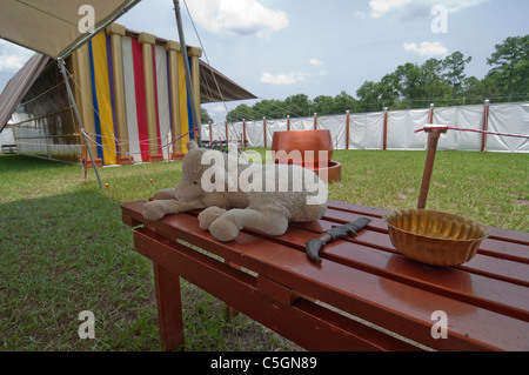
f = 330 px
Q: camera to the stuffed plush lamb distance pls
Answer in m. Digits only.
A: 1.035
